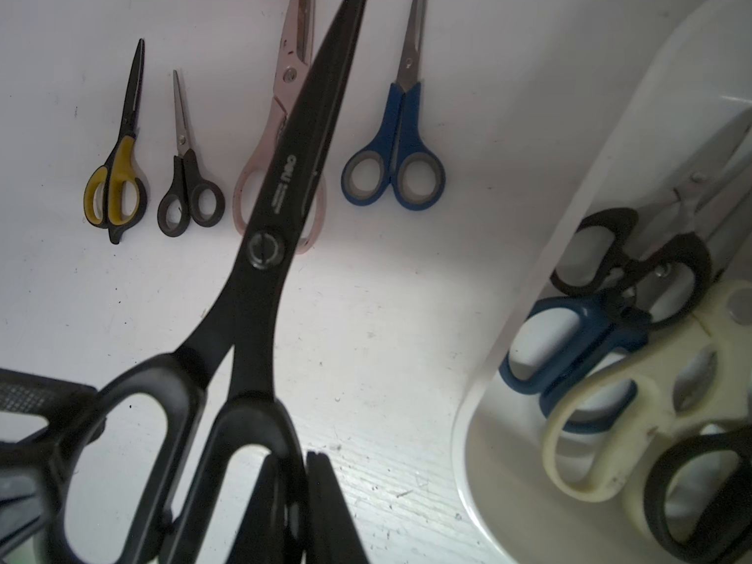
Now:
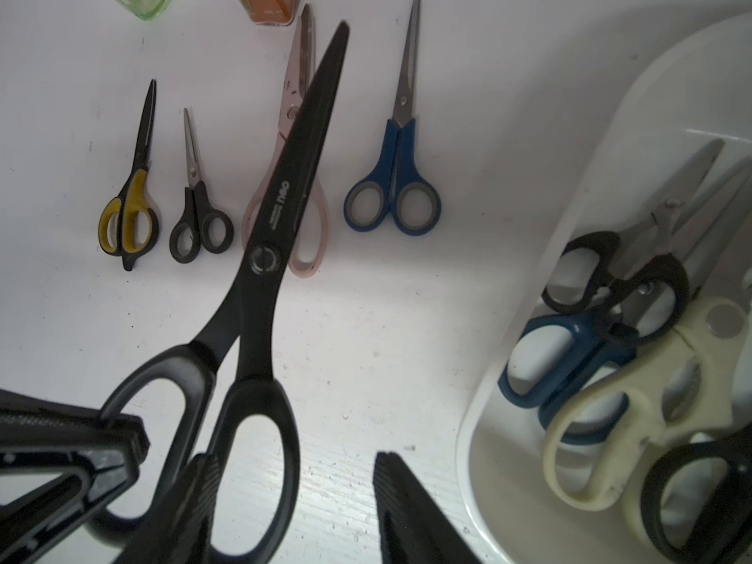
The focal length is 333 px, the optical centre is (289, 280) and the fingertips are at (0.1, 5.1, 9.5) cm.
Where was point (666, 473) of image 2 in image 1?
[673, 466]
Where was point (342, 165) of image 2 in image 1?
[342, 132]
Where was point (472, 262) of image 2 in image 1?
[476, 240]
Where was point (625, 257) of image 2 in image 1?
[643, 236]
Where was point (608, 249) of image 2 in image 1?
[624, 228]
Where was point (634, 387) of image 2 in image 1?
[644, 375]
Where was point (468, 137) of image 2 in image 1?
[478, 104]
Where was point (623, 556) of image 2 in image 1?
[623, 548]
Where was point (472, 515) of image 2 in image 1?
[465, 502]
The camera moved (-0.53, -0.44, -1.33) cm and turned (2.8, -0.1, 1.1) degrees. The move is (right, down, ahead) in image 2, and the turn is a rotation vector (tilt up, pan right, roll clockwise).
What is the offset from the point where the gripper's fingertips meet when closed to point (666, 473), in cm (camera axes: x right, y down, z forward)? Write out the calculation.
Match in image 1: (673, 466)
Lens distortion: small
Corrected for the turn = (673, 466) rotated by (-2.8, 0.1, -1.1) degrees = (689, 481)
Parallax in x = 689 - 666 = 23 px
Pixels from centre = 689 - 289 = 400 px
Depth = (focal length * move right - pixels from centre * move ahead) / parallax = (333 * (-0.53) - 400 * (-1.33)) / 23 = (-176.49 - (-532)) / 23 = 355.51 / 23 = 15.5 cm
Right of the camera ≈ 17.6 cm
Down from the camera ≈ 8.4 cm
From the fingertips = (right, down, depth) - fingertips = (17.6, 8.4, 15.5) - (0.1, 5.1, 9.5) = (17.5, 3.3, 6.0) cm
If I closed now, would that point be between the fingertips? no
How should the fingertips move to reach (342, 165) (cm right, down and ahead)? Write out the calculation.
Match in image 1: (342, 132)
Lens distortion: small, but non-square pixels can throw off triangulation
Depth ≈ 25.6 cm
Right of the camera ≈ 4.1 cm
Down from the camera ≈ -8.3 cm
From the fingertips = (right, down, depth) - fingertips = (4.1, -8.3, 25.6) - (0.1, 5.1, 9.5) = (4.0, -13.4, 16.1) cm
If I closed now, would that point be between the fingertips? no
